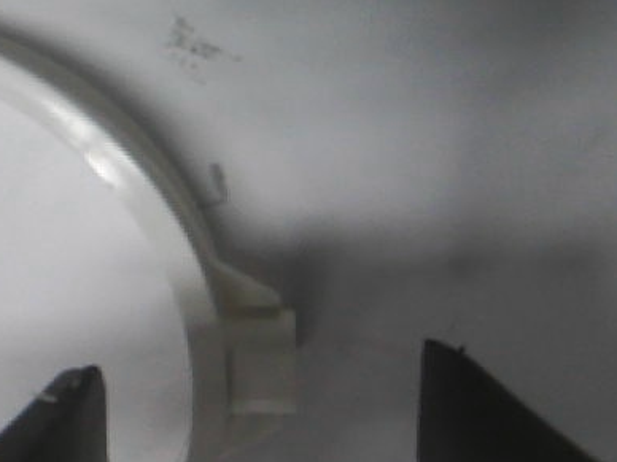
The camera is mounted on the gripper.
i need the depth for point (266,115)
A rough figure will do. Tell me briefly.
Close to 141 mm.

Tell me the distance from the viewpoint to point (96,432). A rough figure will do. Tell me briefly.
Roughly 107 mm from the viewpoint.

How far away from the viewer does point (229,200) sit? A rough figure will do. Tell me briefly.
144 mm or so.

